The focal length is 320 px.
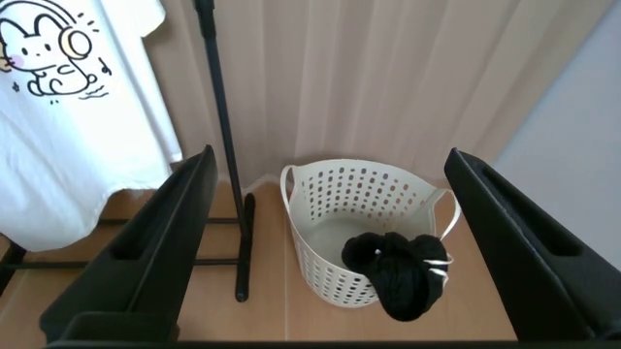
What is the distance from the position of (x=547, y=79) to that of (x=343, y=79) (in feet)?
2.10

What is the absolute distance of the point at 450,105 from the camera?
3.415 ft

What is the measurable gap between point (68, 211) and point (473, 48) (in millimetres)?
1113

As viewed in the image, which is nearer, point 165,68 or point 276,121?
point 165,68

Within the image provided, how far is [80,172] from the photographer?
709 millimetres

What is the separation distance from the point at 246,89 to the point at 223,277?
0.60 m

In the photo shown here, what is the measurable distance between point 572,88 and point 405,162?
0.55 meters

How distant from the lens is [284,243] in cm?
112.0

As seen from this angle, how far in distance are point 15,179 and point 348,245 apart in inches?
27.49

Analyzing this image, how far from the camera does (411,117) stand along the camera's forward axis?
1.07 meters

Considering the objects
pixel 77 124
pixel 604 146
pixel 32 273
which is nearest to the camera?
pixel 77 124

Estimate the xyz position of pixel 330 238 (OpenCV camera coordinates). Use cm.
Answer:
(6.8, 23.1, 111.1)

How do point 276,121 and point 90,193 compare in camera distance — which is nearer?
point 90,193

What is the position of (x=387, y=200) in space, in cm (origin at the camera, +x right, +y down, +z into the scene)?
(25.1, 8.8, 103.6)

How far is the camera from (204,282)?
1.01 meters

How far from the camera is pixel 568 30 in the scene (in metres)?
0.86

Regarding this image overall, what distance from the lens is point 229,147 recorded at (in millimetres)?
742

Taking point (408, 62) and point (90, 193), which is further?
point (408, 62)

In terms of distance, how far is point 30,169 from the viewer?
59.7cm

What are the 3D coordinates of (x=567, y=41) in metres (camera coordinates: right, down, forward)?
(0.718, -0.370, 0.883)

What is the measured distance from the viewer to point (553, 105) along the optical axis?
0.99m

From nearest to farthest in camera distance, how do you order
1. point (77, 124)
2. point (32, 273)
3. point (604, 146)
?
1. point (77, 124)
2. point (604, 146)
3. point (32, 273)

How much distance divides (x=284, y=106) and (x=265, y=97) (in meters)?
0.07
